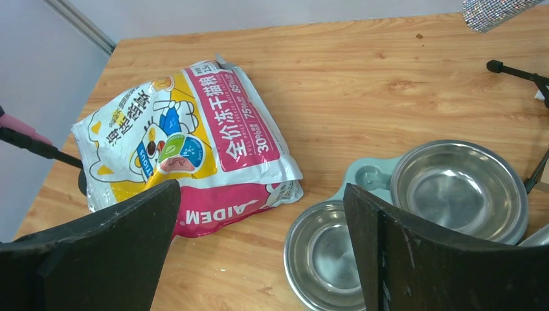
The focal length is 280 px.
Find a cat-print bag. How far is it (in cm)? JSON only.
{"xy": [186, 129], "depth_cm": 35.7}
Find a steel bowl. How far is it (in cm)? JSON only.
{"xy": [456, 184], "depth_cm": 35.0}
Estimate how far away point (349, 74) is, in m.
0.489
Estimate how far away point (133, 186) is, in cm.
40.4
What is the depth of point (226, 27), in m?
0.641
